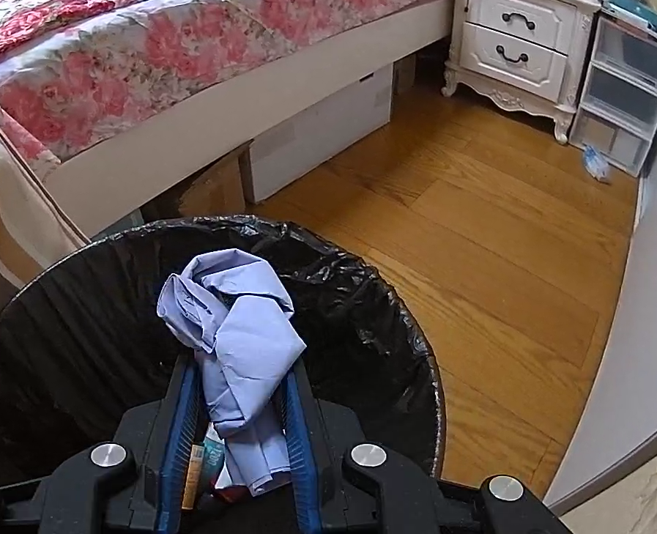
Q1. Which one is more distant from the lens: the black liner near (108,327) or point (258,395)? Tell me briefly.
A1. Farther: the black liner near (108,327)

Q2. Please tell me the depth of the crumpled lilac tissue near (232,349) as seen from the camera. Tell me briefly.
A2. Roughly 109 mm from the viewpoint.

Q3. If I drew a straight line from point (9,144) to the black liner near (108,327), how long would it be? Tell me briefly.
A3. Somewhere around 186 mm.

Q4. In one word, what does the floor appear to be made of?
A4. Wood

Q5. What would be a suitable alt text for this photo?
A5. A gripper holds a crumpled light purple-blue cloth over a lined bin in a bedroom.

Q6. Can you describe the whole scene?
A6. A black gripper with blue pads is holding a piece of folded, pale purple-blue material over a bin lined with a black bag. Behind it is a bed with a pink floral cover, with boxes stored underneath. An ornate white drawer unit and clear plastic drawers stand at the far end of the room.

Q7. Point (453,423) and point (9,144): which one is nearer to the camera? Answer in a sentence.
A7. That would be point (9,144).

